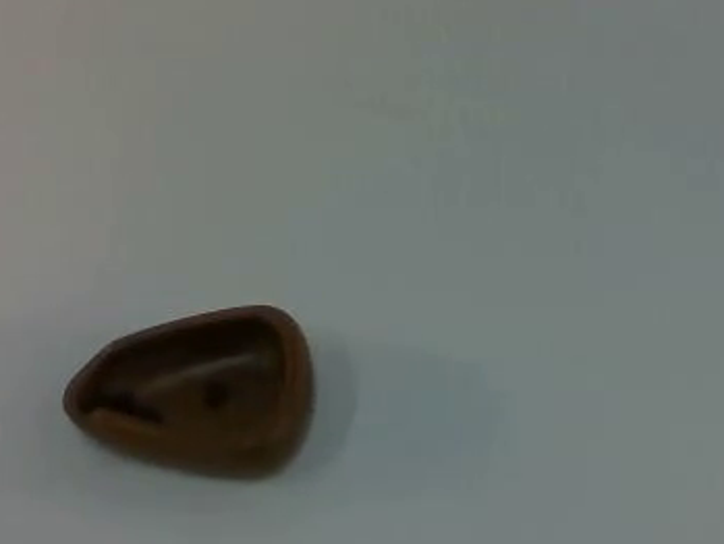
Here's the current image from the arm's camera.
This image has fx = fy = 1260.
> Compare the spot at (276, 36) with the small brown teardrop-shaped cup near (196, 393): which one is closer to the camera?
The small brown teardrop-shaped cup near (196, 393).
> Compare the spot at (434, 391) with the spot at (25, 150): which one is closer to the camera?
The spot at (434, 391).
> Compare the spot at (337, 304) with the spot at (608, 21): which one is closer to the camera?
The spot at (337, 304).
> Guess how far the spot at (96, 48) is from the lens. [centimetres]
69.0 centimetres.
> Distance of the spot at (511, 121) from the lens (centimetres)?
61.7 centimetres.
